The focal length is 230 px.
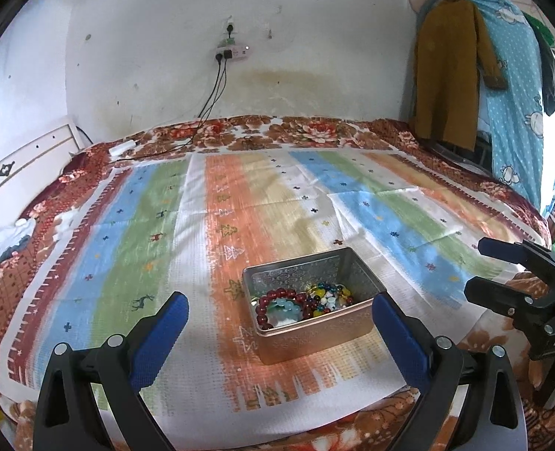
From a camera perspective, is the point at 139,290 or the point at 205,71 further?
the point at 205,71

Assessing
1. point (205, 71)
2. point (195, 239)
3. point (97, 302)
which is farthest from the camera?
point (205, 71)

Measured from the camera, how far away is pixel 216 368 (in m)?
0.20

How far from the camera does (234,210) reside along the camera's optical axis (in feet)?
1.62

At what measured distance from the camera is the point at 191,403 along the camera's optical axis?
164mm

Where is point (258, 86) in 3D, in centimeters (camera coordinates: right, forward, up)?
(-9.8, 103.1, 72.3)

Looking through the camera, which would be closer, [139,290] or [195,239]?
[139,290]

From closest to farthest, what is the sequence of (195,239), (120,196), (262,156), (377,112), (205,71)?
(195,239), (120,196), (262,156), (205,71), (377,112)

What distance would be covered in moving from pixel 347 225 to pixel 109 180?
0.79 meters

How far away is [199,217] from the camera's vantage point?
0.46 m

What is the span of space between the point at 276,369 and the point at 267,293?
3.88 inches

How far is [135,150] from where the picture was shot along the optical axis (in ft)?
2.86

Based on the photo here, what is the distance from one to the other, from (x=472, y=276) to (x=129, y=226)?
2.323ft

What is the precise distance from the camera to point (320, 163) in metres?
0.77

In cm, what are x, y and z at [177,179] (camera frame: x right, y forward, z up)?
(-30.5, 63.6, 14.1)

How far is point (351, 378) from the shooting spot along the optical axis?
19.4 centimetres

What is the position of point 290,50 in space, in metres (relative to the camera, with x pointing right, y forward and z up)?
(0.065, 0.940, 0.922)

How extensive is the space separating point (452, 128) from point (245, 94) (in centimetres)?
108.8

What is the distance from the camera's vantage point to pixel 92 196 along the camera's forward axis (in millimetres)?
551

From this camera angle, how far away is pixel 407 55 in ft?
3.33

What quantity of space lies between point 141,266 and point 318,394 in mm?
324

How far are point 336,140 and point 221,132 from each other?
21.92 inches

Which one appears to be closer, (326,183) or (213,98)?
(326,183)
